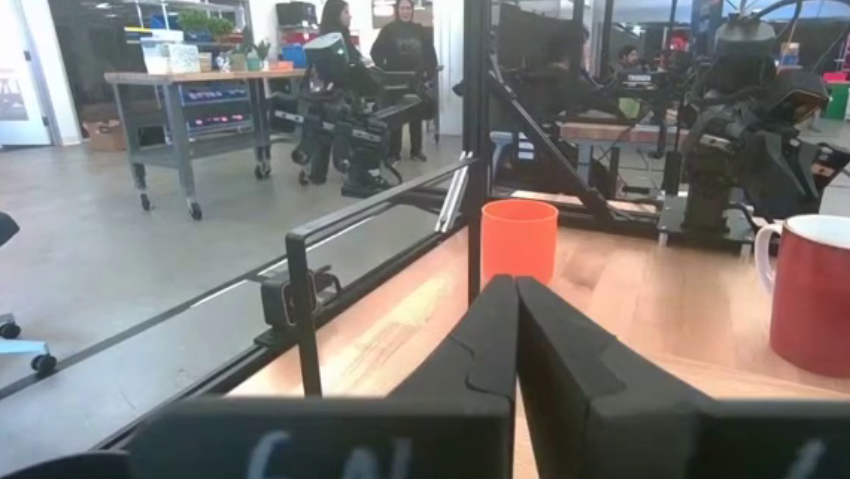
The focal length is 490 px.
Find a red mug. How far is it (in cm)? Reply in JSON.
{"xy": [837, 285], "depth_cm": 37.7}
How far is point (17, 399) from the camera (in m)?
1.734
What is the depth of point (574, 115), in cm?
216.3
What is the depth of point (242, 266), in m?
2.855
